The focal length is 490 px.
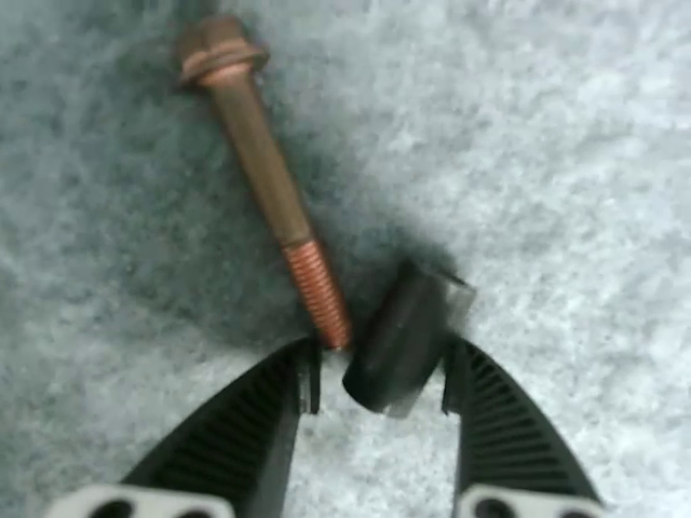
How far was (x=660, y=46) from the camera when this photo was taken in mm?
104

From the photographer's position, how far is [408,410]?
0.370 feet

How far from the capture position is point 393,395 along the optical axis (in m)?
0.109

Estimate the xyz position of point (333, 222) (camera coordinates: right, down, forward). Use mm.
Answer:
(-6, -8, 110)

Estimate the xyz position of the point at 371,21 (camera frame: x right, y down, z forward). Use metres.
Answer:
(0.003, -0.050, 0.102)

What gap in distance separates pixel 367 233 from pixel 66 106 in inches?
2.73

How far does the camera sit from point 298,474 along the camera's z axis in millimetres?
122

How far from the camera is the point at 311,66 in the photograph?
10.3 cm

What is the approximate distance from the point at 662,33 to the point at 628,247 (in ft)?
0.153

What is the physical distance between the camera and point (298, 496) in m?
0.123

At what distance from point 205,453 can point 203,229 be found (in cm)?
4.8

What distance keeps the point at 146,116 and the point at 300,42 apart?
36 mm

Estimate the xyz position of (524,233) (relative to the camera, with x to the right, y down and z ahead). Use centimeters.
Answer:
(3.8, -0.6, 11.2)

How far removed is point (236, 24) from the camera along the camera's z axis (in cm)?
9.5

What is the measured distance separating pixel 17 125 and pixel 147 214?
32 mm

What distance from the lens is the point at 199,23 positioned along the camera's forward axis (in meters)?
0.101

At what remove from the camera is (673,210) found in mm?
112
